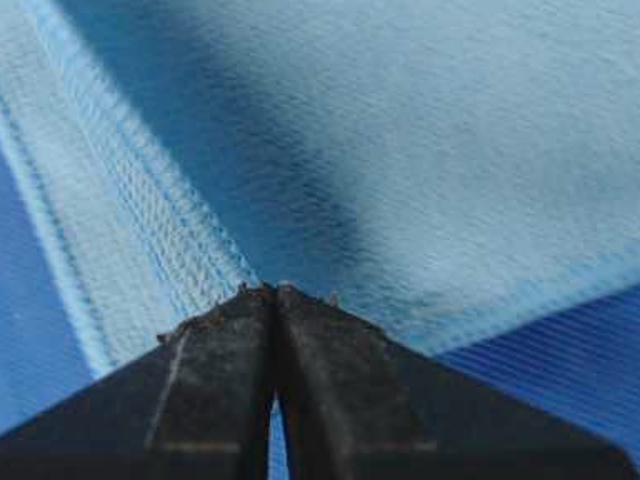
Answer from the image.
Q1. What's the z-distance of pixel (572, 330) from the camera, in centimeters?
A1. 20.5 cm

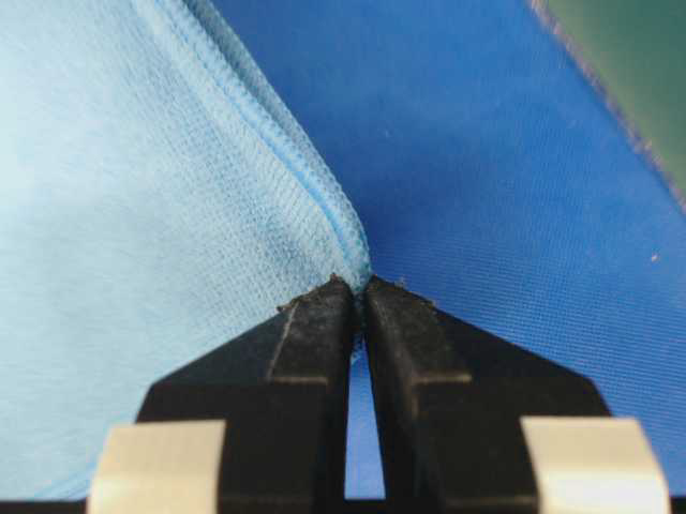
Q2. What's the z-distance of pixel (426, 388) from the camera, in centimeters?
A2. 8.7 cm

